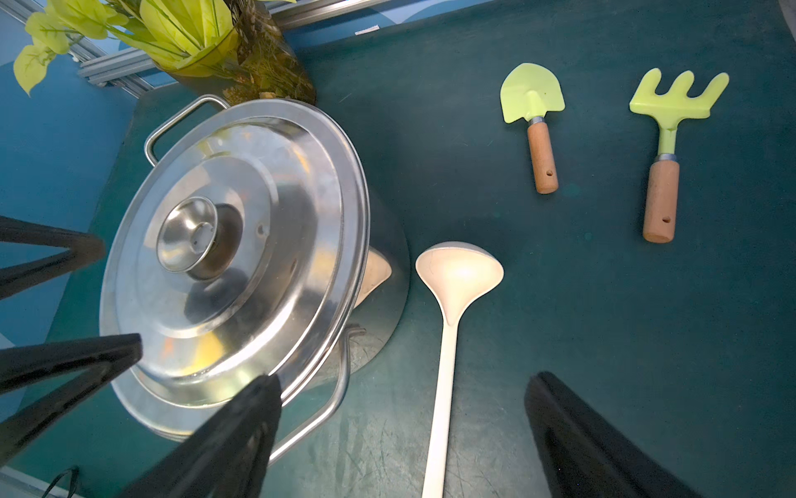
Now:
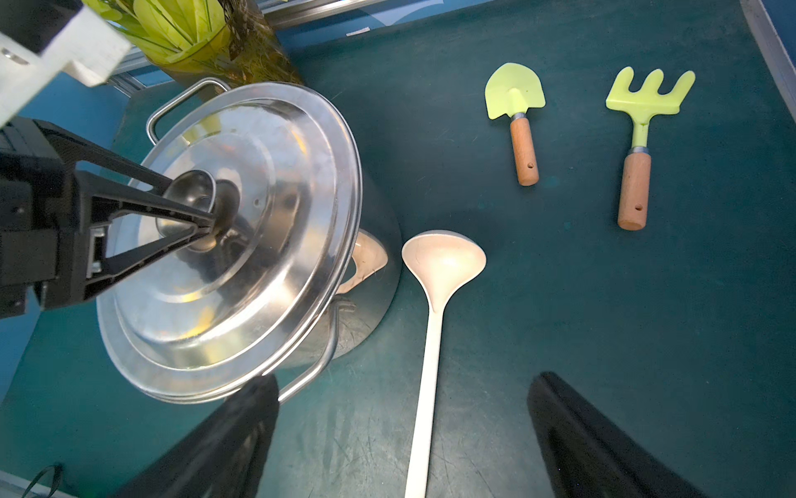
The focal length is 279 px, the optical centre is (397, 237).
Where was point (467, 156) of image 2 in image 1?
[482, 161]
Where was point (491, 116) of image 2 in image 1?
[507, 120]
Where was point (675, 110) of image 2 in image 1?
[706, 114]
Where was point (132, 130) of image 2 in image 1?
[141, 132]
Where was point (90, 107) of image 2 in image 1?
[98, 109]
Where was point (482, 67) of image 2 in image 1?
[497, 67]
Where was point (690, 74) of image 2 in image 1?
[724, 76]
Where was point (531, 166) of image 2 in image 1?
[550, 173]
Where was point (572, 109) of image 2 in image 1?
[593, 112]
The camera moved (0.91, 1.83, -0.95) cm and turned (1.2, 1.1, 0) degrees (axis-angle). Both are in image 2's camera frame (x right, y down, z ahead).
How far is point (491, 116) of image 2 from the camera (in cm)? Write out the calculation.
In image 1: (507, 120)
Lens distortion: small, but non-square pixels can throw off triangulation
Depth by eye ≈ 39.4 cm
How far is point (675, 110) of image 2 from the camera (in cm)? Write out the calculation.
In image 1: (706, 114)
Lens distortion: small, but non-square pixels can throw off triangulation
Depth by eye ≈ 32.8 cm
